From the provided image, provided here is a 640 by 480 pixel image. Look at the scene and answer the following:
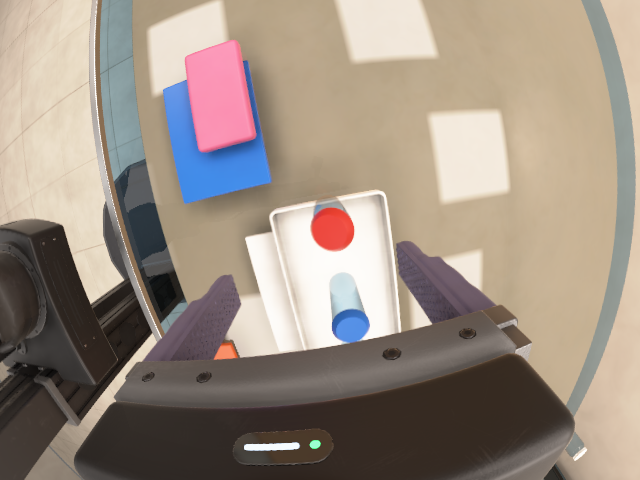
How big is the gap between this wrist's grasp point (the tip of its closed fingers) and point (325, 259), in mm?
152

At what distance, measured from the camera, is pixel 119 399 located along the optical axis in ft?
0.19

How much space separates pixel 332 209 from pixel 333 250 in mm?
31

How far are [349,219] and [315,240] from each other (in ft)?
0.10

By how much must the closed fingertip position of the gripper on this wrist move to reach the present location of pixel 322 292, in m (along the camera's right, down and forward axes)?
(0.006, 0.042, 0.163)

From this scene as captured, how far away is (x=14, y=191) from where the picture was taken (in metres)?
1.10

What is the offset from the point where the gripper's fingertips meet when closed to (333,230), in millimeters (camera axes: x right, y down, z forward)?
(13, -31, 18)

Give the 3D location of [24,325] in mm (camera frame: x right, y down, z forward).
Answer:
(-402, 116, 215)

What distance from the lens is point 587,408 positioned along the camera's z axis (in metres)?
1.31

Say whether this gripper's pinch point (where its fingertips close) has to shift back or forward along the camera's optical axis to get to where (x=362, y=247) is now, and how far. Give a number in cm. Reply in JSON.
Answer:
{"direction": "forward", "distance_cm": 14.8}

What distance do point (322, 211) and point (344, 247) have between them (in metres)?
0.03

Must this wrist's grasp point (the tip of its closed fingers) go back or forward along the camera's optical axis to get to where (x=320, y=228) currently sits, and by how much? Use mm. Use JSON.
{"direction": "forward", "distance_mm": 21}

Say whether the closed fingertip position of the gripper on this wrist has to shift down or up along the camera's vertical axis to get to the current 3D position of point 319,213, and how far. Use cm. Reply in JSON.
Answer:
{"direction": "up", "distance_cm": 4.3}

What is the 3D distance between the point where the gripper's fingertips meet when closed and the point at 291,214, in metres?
0.15

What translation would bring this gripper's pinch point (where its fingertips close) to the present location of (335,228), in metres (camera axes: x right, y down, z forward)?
(0.014, -0.032, 0.017)

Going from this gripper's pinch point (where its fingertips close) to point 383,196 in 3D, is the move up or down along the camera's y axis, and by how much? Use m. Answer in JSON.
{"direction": "up", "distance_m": 0.071}

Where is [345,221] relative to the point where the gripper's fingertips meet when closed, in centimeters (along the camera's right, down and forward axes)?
(2.1, -3.7, 1.4)

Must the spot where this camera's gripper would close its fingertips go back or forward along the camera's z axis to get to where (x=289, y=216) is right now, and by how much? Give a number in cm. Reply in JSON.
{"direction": "forward", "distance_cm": 13.7}

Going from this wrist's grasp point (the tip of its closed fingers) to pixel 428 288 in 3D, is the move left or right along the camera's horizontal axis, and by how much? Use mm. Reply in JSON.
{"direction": "right", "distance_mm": 53}

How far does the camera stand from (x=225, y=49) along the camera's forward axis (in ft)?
0.86
